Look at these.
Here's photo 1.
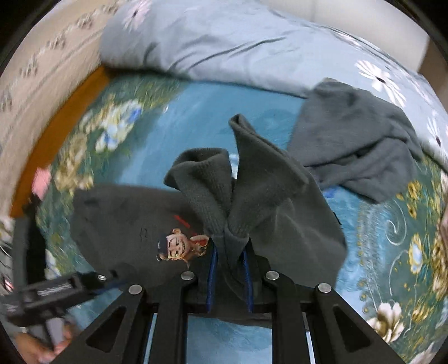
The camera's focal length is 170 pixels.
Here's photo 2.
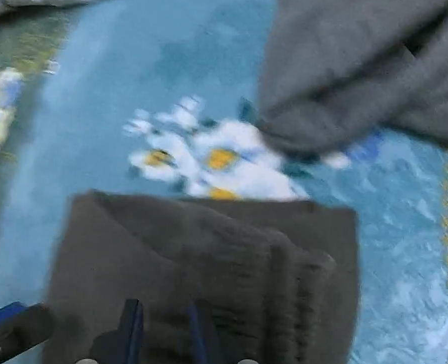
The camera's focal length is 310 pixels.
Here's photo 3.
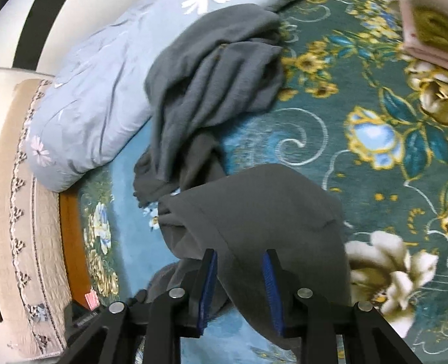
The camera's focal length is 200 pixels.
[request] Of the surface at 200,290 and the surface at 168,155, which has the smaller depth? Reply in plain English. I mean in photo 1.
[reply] It's the surface at 200,290.
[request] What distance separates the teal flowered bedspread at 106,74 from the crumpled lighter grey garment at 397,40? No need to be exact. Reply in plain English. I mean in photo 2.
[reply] It comes to 13 inches.
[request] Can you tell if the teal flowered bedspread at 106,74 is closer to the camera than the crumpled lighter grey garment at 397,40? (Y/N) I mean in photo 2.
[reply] N
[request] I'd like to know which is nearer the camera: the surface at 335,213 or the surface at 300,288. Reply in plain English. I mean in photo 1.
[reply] Looks like the surface at 300,288.
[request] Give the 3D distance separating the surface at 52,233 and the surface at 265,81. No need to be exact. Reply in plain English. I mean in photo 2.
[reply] My estimate is 11 inches.
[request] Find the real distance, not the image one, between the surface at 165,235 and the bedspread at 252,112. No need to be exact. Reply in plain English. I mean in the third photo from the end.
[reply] Estimated: 12 inches.
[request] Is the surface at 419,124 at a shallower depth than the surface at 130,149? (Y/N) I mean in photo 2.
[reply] Y
